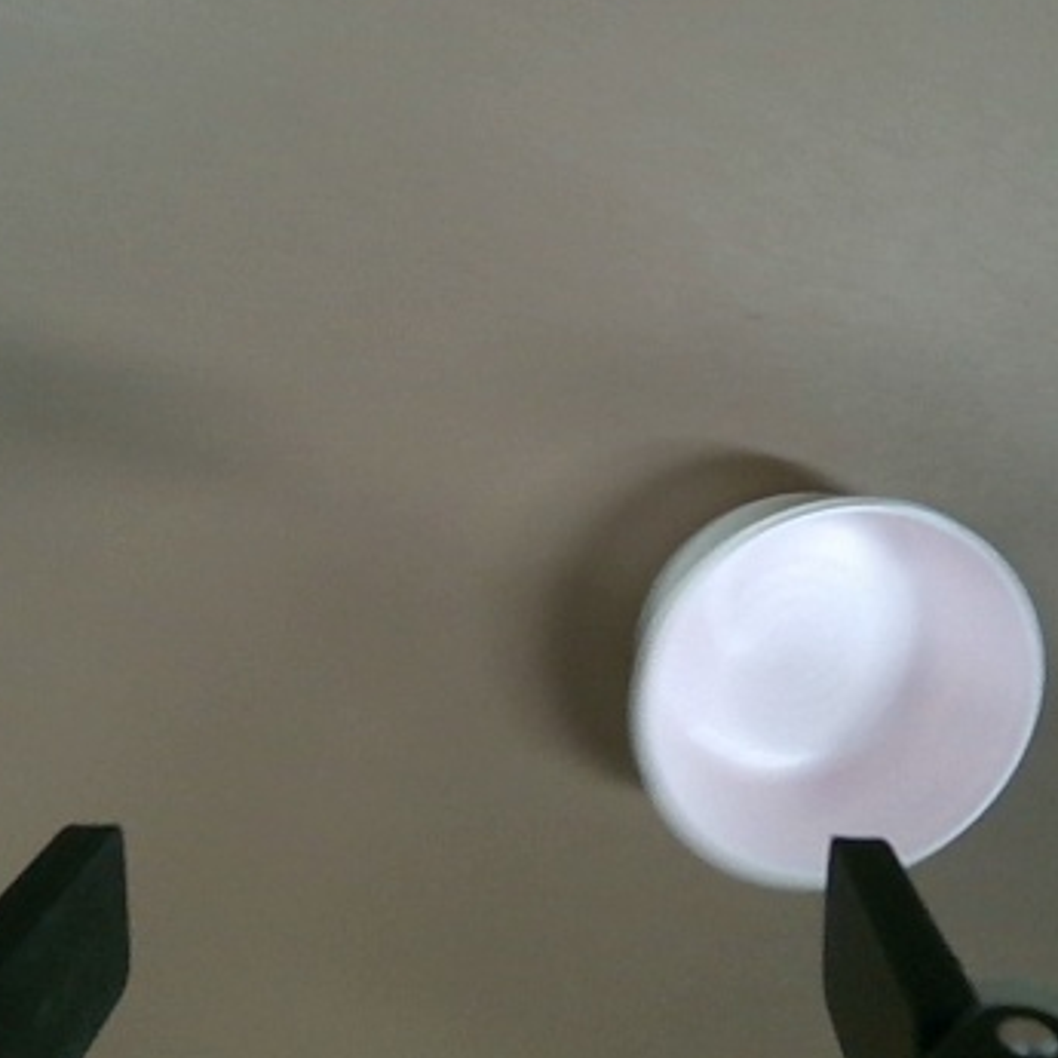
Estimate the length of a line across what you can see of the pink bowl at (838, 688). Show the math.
Real size ≈ 12.1 cm
Edges: (630, 694), (1044, 694)
Size in the image = 1044 − 630 = 414 px
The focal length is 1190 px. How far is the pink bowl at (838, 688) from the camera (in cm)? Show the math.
Depth = focal length × real size ÷ size in the image = 1190 × 12.1 ÷ 414 = 34.8 cm
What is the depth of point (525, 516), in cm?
35.9
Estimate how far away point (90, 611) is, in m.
0.35
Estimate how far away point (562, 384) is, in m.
0.35
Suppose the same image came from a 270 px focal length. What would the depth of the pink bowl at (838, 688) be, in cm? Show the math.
Depth = focal length × real size ÷ size in the image = 270 × 12.1 ÷ 414 = 7.9 cm
